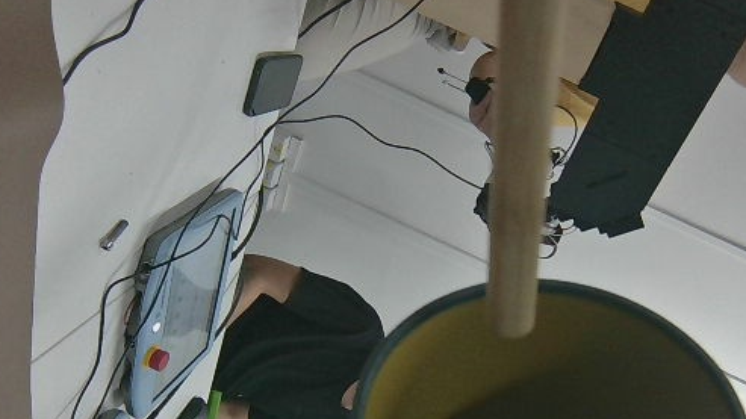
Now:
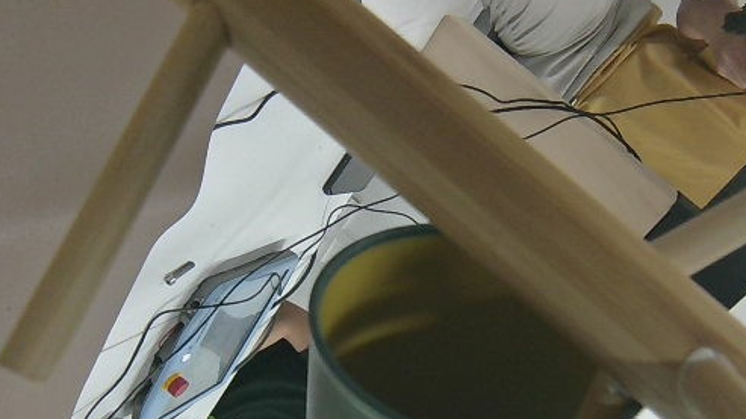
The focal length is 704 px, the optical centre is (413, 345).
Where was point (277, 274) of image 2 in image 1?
[224, 216]
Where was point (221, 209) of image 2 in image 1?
[135, 153]
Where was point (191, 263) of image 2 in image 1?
[124, 222]
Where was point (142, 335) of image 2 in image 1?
[101, 314]
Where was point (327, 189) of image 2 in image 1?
[248, 110]
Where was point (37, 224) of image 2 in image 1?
out of view
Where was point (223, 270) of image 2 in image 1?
[164, 224]
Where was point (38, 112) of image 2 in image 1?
out of view
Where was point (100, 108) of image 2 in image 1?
out of view
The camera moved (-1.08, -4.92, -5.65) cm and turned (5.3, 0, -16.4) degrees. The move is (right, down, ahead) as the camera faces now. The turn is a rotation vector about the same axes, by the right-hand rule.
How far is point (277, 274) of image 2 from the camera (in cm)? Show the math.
In image 1: (224, 216)
Lens distortion: small
Corrected for the turn = (224, 216) rotated by (-5.3, 0, 16.4) degrees = (261, 234)
Disparity in y = 234 - 274 = -40 px
Pixels from centre = 234 - 345 = -111 px
Depth = (focal length * move down - pixels from centre * move ahead) / disparity = (704 * (-4.92) - (-111) * (-5.65)) / (-40) = (-3463.68 - 627.15) / (-40) = -4090.83 / (-40) = 102.3 cm
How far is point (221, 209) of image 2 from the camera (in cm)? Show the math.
In image 1: (135, 153)
Lens distortion: small
Corrected for the turn = (135, 153) rotated by (-5.3, 0, 16.4) degrees = (197, 152)
Disparity in y = 152 - 209 = -57 px
Pixels from centre = 152 - 345 = -193 px
Depth = (focal length * move down - pixels from centre * move ahead) / disparity = (704 * (-4.92) - (-193) * (-5.65)) / (-57) = (-3463.68 - 1090.45) / (-57) = -4554.13 / (-57) = 79.9 cm
